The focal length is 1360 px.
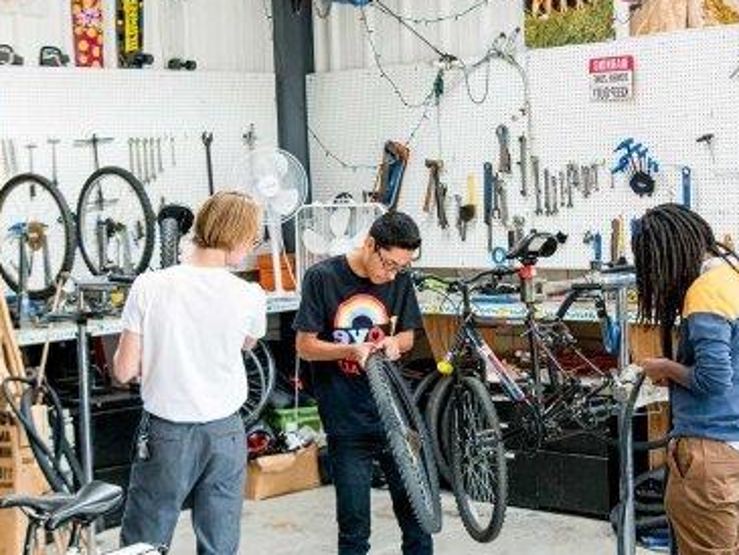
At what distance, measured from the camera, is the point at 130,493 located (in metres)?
4.29

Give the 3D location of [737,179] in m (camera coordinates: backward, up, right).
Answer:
(-6.71, 0.48, 1.81)

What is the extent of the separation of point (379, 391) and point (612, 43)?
3398mm

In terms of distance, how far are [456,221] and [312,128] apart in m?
1.39

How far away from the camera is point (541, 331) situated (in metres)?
6.38

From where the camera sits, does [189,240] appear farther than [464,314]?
No

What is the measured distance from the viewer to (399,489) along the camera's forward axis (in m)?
4.51

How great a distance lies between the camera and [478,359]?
20.6 ft

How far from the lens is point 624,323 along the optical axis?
19.5ft

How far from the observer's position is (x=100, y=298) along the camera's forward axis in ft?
23.0

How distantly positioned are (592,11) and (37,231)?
315 cm

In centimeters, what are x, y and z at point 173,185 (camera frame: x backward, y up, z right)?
(-796, 54, -115)

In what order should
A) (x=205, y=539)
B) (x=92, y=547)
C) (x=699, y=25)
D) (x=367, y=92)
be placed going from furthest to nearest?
(x=367, y=92)
(x=699, y=25)
(x=92, y=547)
(x=205, y=539)

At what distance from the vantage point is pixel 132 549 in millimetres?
3770

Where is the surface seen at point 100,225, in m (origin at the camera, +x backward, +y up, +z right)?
(-7.40, 0.28, -1.46)

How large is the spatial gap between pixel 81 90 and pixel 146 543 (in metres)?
3.97

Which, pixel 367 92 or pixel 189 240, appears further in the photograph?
pixel 367 92

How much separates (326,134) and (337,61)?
0.47 metres

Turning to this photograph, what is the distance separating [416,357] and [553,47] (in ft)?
6.40

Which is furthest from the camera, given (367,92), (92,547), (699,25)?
(367,92)

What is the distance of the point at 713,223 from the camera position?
6.84 meters

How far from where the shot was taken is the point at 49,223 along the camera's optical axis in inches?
288
